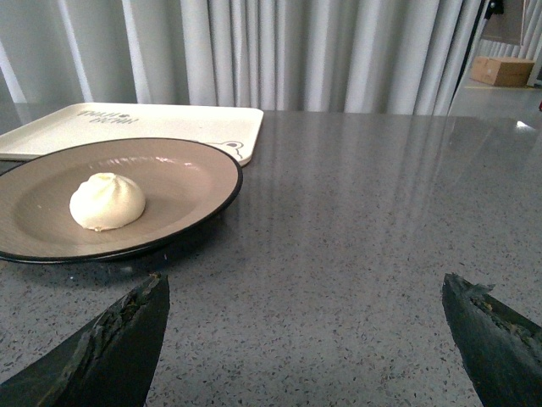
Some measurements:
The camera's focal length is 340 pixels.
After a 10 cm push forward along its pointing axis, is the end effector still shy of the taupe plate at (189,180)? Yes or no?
Yes.
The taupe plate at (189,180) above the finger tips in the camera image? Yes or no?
Yes.
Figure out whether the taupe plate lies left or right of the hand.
Left.
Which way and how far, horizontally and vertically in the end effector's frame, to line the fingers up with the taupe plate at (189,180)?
9.4 cm to the left and 8.1 cm down.
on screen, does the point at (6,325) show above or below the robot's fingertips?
Below.
